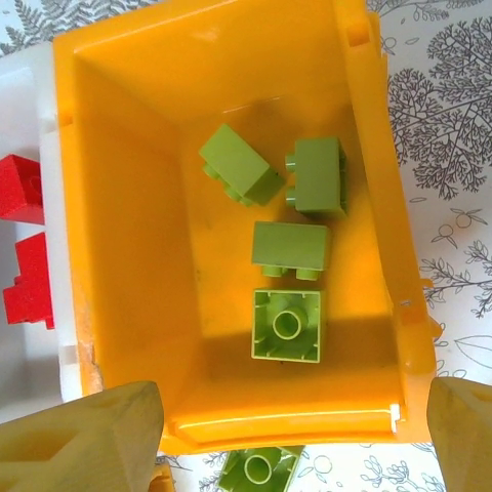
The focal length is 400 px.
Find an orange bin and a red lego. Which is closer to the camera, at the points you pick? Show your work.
Orange bin: pixel (151, 79), depth ≈ 17.2 cm
Red lego: pixel (14, 176), depth ≈ 21.4 cm
Depths: 17.2 < 21.4
Closer to the camera: orange bin
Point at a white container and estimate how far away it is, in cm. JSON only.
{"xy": [16, 368], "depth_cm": 23.4}
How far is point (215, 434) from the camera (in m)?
0.166
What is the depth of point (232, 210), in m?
0.213
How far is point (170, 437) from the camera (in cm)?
16.7
